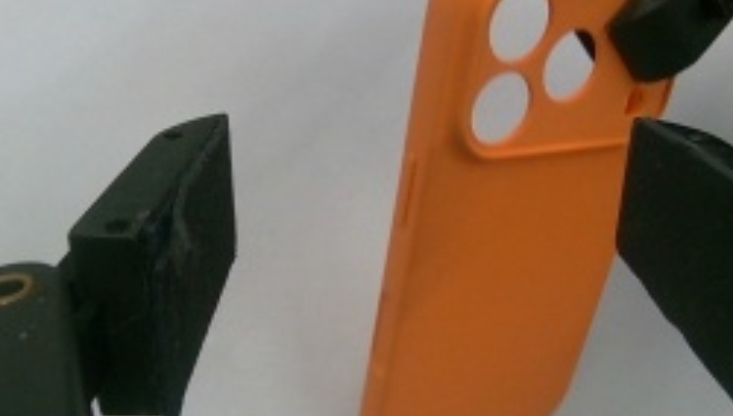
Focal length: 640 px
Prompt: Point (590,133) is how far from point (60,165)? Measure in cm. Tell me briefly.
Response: The actual distance between point (60,165) and point (590,133) is close to 21.3 cm.

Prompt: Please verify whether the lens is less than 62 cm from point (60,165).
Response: yes

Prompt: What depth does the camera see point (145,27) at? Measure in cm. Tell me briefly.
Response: In camera coordinates, point (145,27) has a depth of 31.5 cm.

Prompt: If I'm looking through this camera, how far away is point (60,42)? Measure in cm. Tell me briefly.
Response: Point (60,42) appears at a camera distance of 29.9 cm.

